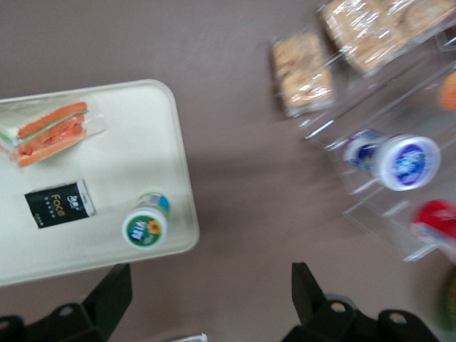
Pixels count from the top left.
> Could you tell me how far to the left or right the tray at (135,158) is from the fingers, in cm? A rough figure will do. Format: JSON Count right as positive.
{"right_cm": -13}
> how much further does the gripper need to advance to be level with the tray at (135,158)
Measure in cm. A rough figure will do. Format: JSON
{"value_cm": 26}
